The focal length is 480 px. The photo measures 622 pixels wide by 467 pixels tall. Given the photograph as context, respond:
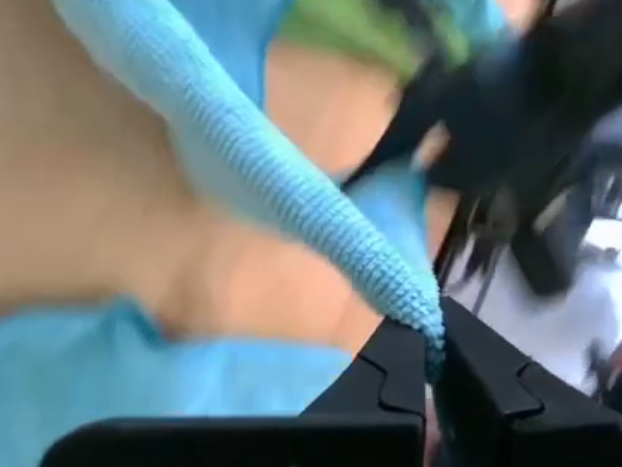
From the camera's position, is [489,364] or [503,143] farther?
[503,143]

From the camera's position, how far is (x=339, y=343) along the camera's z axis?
0.400 meters

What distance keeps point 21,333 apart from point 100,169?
0.084 metres

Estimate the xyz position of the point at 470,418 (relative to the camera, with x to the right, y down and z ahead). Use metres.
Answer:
(0.024, 0.028, 0.069)

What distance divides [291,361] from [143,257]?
0.440 feet

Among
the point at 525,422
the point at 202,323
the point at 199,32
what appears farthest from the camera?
the point at 202,323

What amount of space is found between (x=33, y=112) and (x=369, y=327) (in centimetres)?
29.1

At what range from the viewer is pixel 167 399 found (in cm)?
28.6

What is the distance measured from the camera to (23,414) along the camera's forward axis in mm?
248

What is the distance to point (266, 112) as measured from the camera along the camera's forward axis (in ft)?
1.036

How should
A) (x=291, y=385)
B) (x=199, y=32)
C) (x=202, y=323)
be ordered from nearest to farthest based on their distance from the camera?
1. (x=199, y=32)
2. (x=202, y=323)
3. (x=291, y=385)

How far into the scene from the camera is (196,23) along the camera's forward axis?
0.897 ft

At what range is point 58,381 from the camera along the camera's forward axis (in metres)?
0.255

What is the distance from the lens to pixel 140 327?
278 mm

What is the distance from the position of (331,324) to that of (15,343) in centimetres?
21.4

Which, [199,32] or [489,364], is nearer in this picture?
[489,364]

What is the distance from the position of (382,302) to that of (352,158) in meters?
0.291

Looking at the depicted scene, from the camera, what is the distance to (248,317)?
13.09 inches

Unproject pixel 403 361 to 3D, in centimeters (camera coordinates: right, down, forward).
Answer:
(1.3, 1.9, 6.9)

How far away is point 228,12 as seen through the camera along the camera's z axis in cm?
28.2

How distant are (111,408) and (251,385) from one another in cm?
9.0

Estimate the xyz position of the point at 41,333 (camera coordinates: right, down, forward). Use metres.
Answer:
(-0.126, 0.047, 0.247)
